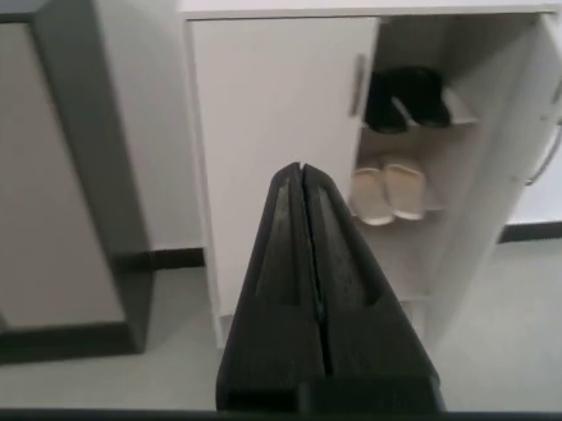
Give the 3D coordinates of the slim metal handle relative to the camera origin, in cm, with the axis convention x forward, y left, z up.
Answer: (56.9, -12.6, 18.4)
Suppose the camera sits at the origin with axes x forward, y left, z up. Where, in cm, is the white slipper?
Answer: (91.3, -29.1, 3.5)
